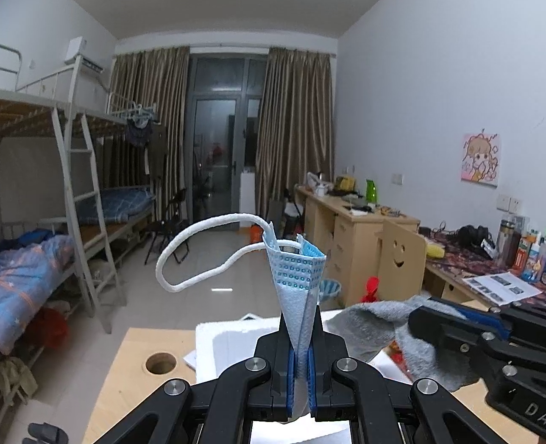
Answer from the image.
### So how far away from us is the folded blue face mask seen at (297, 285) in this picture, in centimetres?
7.8 cm

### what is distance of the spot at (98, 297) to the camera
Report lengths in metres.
1.762 m

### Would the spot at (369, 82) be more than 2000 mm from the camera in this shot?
yes

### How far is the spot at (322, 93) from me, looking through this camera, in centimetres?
332.8 cm

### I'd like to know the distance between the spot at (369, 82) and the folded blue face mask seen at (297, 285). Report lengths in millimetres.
2973 mm

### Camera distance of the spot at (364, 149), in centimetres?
261.8 cm

